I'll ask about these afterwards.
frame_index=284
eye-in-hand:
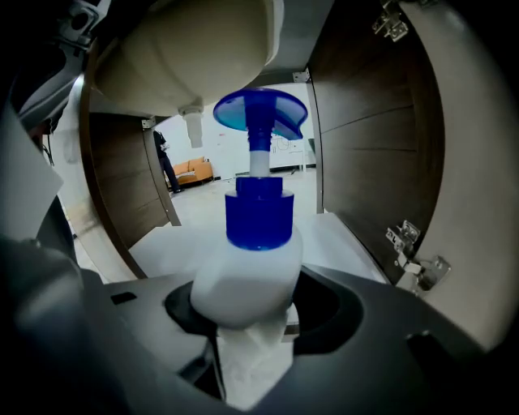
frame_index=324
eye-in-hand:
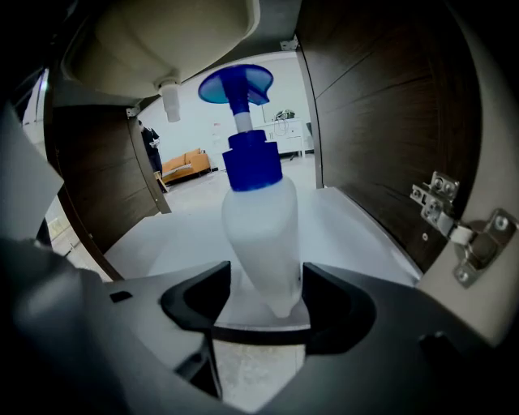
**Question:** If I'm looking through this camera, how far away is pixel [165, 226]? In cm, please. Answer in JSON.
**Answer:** {"answer_cm": 28}

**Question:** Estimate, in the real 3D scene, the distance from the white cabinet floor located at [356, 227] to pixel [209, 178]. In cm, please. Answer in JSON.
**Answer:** {"answer_cm": 239}

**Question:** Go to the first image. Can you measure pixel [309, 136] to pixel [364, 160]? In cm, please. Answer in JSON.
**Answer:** {"answer_cm": 317}

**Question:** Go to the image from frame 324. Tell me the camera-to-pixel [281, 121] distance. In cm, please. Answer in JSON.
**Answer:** {"answer_cm": 210}

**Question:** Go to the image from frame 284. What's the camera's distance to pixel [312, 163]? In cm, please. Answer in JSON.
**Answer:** {"answer_cm": 285}

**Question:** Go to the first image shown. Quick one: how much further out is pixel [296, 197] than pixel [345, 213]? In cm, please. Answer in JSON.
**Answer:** {"answer_cm": 91}

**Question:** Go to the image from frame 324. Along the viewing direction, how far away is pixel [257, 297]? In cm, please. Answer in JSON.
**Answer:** {"answer_cm": 11}

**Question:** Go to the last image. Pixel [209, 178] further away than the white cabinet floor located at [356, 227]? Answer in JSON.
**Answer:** {"answer": true}

